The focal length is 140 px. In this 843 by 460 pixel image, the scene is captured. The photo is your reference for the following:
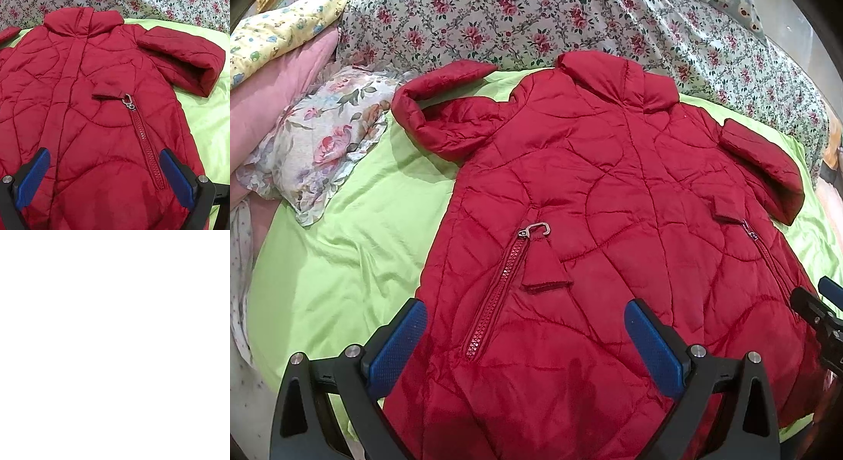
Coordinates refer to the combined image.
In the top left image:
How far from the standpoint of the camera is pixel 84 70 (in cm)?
31.5

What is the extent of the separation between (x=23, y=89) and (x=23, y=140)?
0.431 ft

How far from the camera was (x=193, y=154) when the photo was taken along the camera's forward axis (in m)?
0.16

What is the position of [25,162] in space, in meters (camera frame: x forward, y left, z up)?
(0.191, 0.141, -0.078)

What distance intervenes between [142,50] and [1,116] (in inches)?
14.43

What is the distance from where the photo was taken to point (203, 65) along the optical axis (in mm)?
231

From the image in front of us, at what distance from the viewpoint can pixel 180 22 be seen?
0.47m

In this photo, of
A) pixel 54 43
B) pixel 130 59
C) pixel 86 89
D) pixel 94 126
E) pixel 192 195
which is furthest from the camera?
pixel 54 43

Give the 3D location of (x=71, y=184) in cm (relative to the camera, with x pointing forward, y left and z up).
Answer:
(17.7, 5.8, -9.7)

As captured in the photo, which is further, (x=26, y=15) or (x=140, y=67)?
(x=26, y=15)

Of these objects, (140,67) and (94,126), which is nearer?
(94,126)

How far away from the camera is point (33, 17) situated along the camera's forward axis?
16.37 inches

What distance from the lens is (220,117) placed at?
250 millimetres

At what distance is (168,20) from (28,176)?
64.3 centimetres

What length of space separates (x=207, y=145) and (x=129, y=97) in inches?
6.69

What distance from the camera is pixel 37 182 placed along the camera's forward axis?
8.0 cm

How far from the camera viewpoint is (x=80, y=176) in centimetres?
18.1
